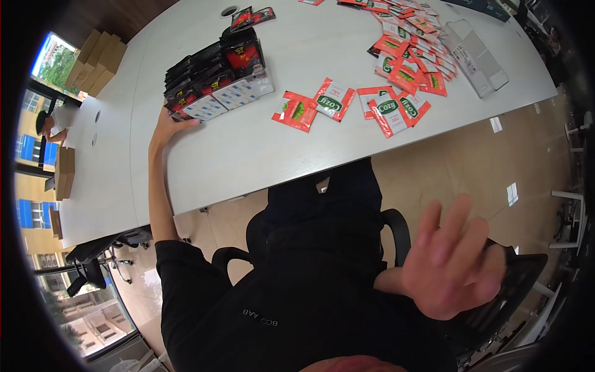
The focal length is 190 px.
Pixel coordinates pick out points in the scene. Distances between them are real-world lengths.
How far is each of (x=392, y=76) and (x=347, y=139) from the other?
0.17 m

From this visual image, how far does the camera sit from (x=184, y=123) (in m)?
0.32

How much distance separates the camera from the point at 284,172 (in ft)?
1.10

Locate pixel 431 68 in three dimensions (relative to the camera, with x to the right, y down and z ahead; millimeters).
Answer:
(283, -236, 316)

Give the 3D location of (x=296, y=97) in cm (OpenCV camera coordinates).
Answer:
(-2.0, -14.3, 34.3)

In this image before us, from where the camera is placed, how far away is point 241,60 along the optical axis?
0.30 m

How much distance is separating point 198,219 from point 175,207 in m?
0.83

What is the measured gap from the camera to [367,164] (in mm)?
598

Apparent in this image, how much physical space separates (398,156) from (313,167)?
835 millimetres

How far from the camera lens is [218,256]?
51.7cm

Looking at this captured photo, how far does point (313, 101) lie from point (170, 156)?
0.34m

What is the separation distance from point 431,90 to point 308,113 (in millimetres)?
279

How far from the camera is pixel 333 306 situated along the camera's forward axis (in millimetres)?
385

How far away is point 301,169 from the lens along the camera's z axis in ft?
1.10

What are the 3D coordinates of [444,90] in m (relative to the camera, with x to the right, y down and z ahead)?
(0.309, -0.184, 0.318)

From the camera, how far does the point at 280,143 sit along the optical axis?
0.34 metres

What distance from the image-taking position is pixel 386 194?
103.5 centimetres
